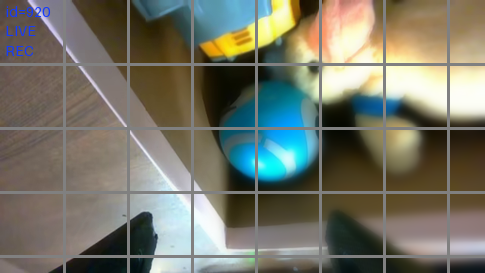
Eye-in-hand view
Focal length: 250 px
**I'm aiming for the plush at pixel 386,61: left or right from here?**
right

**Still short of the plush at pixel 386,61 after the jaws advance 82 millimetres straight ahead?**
No.

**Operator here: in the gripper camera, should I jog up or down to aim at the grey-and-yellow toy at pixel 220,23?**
up

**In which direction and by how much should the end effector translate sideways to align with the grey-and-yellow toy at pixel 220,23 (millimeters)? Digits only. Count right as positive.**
-8

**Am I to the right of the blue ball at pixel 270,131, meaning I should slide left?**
No.

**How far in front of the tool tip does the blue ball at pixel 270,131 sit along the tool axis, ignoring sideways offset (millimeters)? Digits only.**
40

